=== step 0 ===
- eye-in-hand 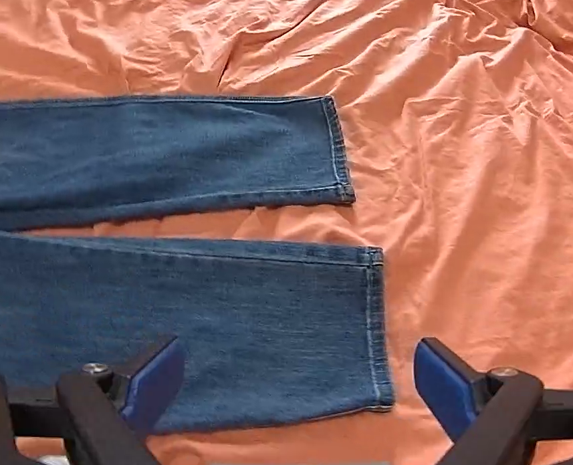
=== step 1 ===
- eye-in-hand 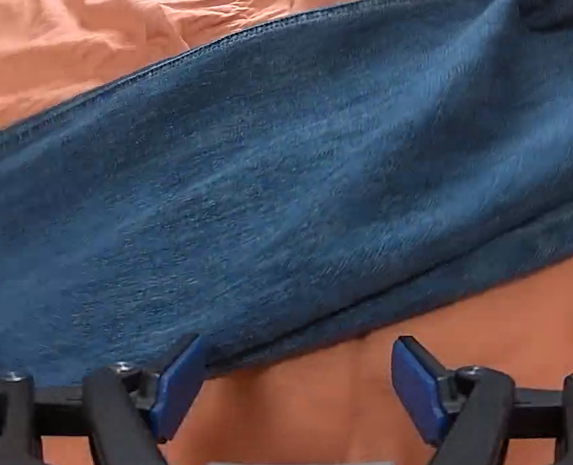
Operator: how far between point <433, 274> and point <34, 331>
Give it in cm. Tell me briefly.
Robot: roughly 17.8 centimetres
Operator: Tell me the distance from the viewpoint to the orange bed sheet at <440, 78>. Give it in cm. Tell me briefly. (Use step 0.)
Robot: Roughly 67.8 centimetres from the viewpoint.
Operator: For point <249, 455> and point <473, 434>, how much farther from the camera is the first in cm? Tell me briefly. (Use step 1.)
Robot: The gap is 9.4 centimetres.
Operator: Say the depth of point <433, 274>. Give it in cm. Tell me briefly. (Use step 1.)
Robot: Estimated at 17.3 centimetres.
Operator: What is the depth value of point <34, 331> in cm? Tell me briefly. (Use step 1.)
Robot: Around 20.9 centimetres.
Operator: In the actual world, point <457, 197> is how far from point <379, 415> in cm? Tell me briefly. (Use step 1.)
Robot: 8.9 centimetres
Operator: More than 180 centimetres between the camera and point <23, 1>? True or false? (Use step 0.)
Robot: false
